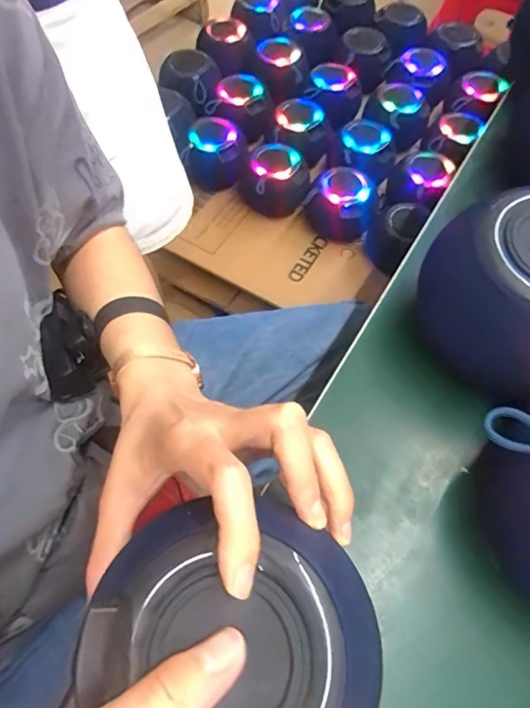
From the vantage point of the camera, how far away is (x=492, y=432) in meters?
0.24

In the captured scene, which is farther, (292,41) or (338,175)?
(292,41)

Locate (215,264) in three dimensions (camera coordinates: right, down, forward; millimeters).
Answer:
(-91, -166, 893)

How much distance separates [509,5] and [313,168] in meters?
1.36

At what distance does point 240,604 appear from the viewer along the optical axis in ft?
0.63

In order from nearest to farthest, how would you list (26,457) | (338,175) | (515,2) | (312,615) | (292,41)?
1. (312,615)
2. (26,457)
3. (338,175)
4. (292,41)
5. (515,2)

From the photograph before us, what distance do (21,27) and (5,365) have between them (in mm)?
186

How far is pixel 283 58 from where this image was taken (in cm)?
102.9

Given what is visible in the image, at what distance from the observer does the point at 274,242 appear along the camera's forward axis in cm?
90.3

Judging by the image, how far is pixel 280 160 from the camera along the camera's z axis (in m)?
0.88

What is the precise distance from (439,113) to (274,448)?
1.10 m

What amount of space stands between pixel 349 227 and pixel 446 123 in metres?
0.30

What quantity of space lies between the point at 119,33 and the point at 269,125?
499mm

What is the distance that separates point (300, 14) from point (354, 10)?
0.557 feet

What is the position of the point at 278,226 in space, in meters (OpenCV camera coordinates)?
(0.026, -0.239, 0.905)

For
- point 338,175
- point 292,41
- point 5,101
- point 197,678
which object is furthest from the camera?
point 292,41

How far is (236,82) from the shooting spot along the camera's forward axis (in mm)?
970

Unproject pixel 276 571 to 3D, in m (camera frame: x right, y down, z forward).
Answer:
(0.005, 0.089, 0.197)

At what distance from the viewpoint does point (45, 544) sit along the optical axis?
1.184 ft

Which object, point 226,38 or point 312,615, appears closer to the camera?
point 312,615

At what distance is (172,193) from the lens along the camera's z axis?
2.086ft

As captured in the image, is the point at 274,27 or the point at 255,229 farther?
the point at 274,27

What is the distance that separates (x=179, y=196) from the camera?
64.4cm
